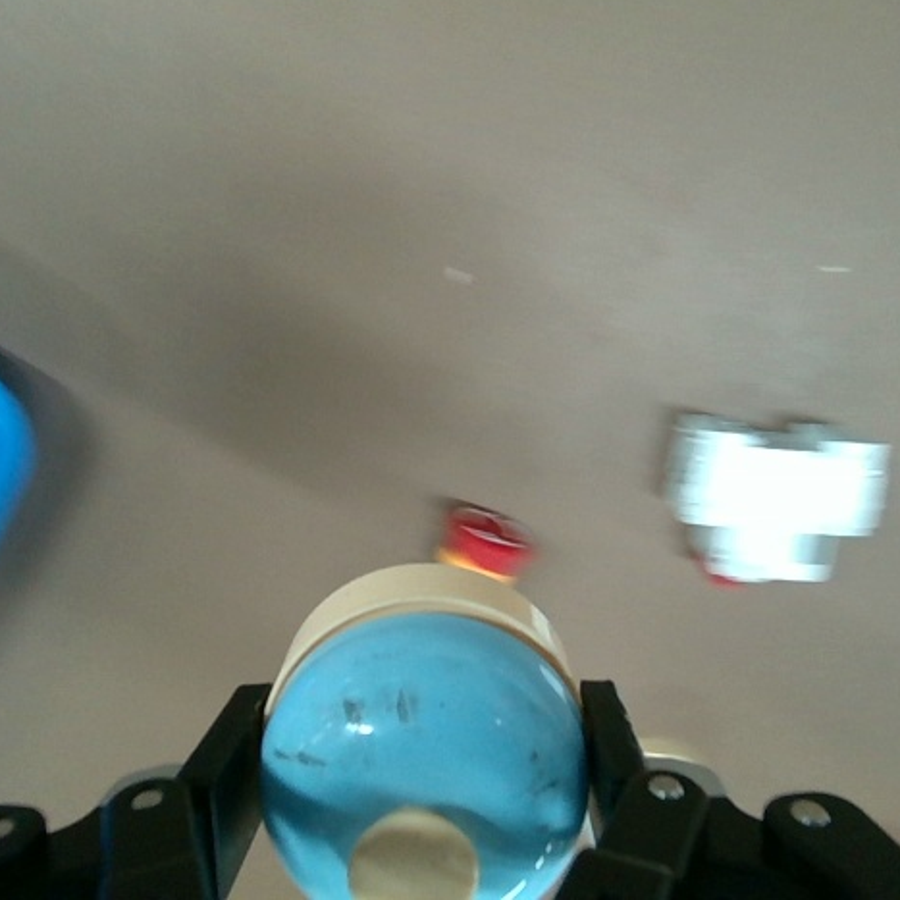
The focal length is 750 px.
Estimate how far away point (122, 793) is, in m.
0.11
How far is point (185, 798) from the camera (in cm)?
11.1
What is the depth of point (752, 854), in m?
0.10
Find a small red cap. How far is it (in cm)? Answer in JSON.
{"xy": [494, 542], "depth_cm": 33.6}
